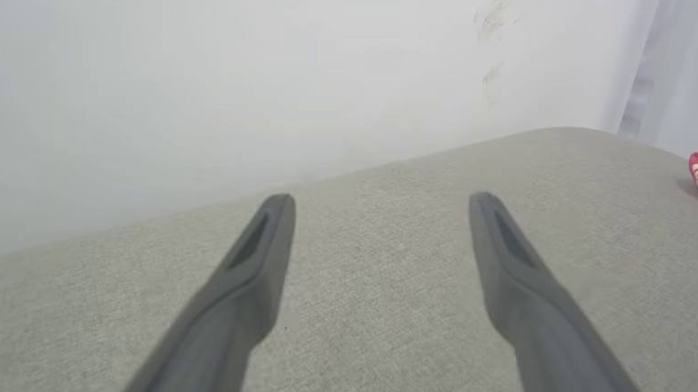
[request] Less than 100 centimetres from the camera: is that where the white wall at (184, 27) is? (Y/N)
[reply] Y.
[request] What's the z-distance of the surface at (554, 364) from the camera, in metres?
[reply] 0.063
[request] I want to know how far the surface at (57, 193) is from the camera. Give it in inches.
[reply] 18.8
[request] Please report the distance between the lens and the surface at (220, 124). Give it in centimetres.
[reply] 53.4
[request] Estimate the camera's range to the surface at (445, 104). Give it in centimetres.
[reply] 70.7
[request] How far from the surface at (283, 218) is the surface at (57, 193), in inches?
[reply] 18.6
